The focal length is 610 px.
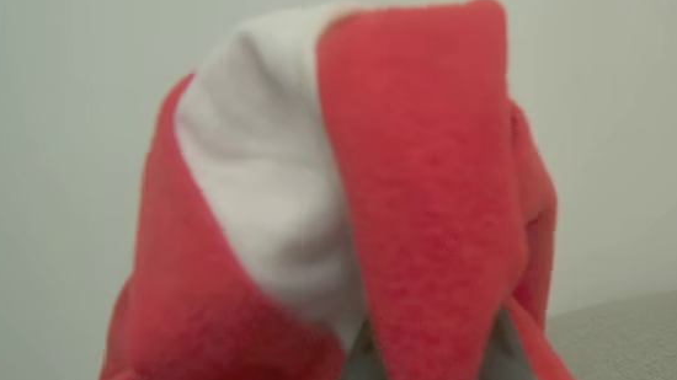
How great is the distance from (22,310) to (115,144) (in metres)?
0.195

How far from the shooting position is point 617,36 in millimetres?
595

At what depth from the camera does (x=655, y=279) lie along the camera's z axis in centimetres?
65.4

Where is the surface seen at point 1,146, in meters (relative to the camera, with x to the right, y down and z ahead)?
(-0.303, -0.037, 0.620)

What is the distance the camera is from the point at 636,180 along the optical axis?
2.061 feet

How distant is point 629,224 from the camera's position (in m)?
0.639

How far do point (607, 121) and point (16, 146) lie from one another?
579 mm

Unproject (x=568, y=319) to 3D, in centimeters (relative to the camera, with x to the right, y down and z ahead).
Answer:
(21.1, 11.9, 52.2)

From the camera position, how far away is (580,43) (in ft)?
1.960

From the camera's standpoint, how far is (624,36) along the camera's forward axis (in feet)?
1.951

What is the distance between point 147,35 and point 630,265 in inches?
21.90

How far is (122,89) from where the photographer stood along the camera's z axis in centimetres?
61.1

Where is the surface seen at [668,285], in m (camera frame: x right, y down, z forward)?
(0.392, 0.112, 0.654)

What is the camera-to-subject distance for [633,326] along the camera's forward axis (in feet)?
1.537

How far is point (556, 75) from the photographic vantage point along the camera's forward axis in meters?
0.605

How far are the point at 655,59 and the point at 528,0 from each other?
0.153 m
